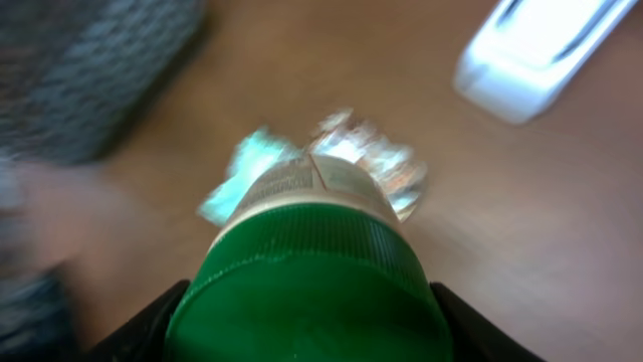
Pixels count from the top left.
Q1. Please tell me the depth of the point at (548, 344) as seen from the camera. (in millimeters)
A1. It's about 277 millimeters away.

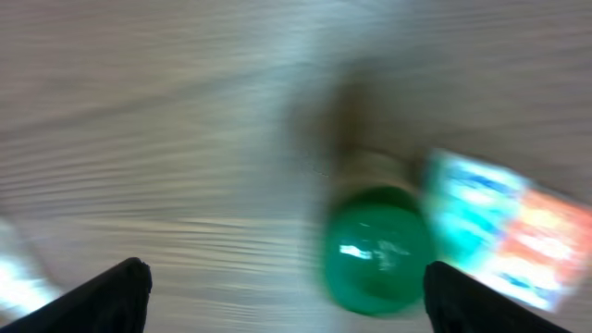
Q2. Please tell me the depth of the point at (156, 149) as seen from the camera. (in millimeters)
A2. It's about 245 millimeters away.

